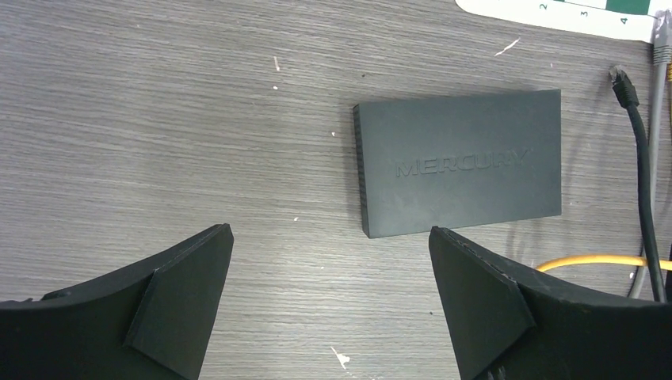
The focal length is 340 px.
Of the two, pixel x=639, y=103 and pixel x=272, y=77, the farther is pixel x=639, y=103.
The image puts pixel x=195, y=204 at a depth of 26.0 cm.
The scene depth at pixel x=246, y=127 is 25.9 cm.
